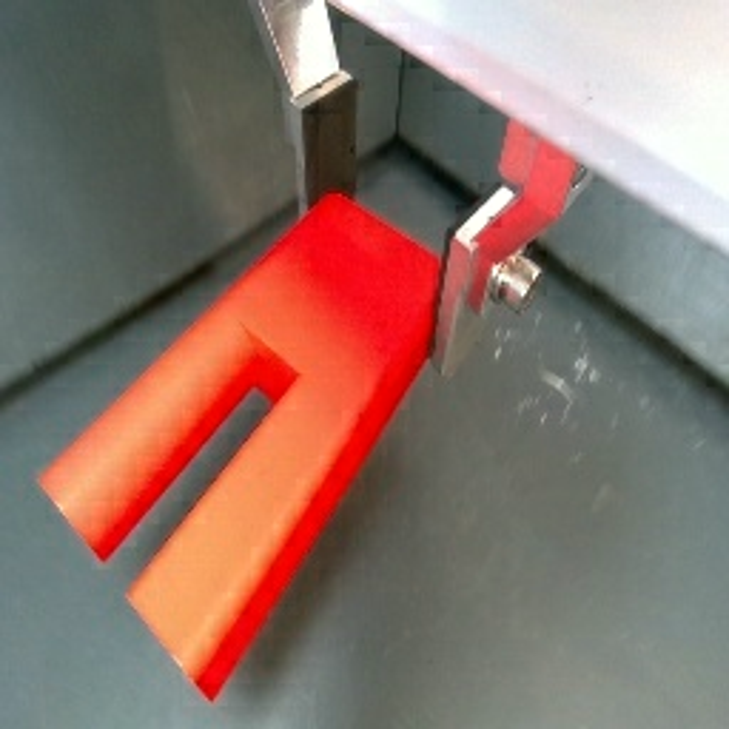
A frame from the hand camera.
Is the point at (146, 243) farther from the camera than the point at (365, 385), or is it the other way around? Tell me briefly. Answer: The point at (146, 243) is the more distant one.
Is the point at (687, 155) farther from the camera than the point at (280, 115), or is it the other way around? Tell me briefly. Answer: The point at (280, 115) is the more distant one.
Is the point at (266, 548) farther from the camera than the point at (522, 642), or is it the other way around? Tell me briefly. Answer: The point at (522, 642) is the more distant one.
Depth of the point at (35, 260) from the viewer in centimetres? Tell me briefly. Answer: Approximately 16.2 cm.
Give me the direct distance from the point at (146, 243) to the point at (522, 642). (in centimetres) Tell me briefly. Answer: They're about 17.5 cm apart.
What's the length of the vector from the point at (687, 155) to the point at (35, 260) in centimetres? Tell me briefly. Answer: I'd say 19.1 cm.
Measure the straight-line distance from the point at (280, 115) to the point at (365, 385). (in centimetres) Tell me briefly. Answer: The distance is about 13.2 cm.
